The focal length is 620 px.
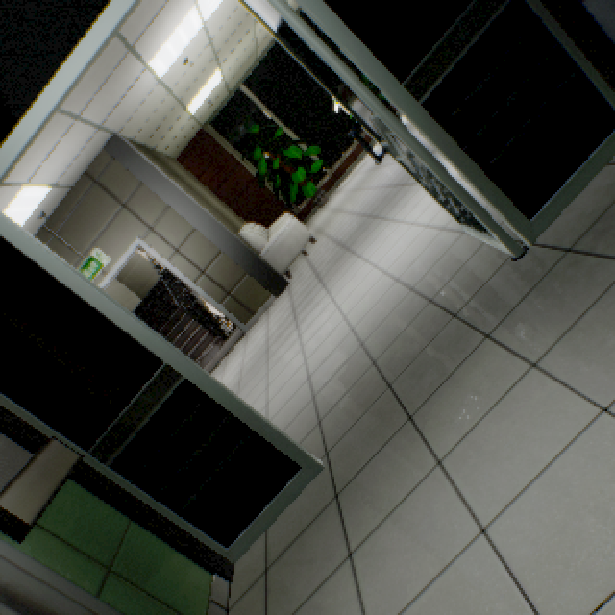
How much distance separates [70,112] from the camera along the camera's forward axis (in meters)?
7.40

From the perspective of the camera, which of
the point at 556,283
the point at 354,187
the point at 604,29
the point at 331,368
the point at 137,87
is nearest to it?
the point at 556,283

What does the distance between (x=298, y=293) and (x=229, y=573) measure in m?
5.55

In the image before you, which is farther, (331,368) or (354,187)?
(354,187)

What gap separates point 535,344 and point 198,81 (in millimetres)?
10680

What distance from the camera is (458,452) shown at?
2173mm

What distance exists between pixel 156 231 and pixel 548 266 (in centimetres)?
782

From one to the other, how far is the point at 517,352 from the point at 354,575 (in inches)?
41.6

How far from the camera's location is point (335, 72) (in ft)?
9.41

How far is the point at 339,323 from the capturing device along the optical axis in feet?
17.0

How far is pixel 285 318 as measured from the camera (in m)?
7.84

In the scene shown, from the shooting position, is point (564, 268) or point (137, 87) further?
point (137, 87)

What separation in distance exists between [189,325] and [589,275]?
10797 millimetres

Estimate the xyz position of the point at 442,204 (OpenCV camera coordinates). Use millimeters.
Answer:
(854, -614, 3887)

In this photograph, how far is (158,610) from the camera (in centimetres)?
253

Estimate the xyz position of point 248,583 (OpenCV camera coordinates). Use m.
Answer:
(-0.28, 1.35, 2.86)

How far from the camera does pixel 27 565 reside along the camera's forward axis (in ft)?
7.28

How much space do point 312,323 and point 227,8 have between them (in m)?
6.07

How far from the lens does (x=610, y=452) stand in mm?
1551

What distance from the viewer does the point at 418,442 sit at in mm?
2484

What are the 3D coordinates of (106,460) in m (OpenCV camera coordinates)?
(-1.00, 0.78, 3.09)

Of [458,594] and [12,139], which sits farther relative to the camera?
[12,139]

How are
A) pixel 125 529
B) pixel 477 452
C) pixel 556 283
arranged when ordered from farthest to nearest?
1. pixel 125 529
2. pixel 556 283
3. pixel 477 452
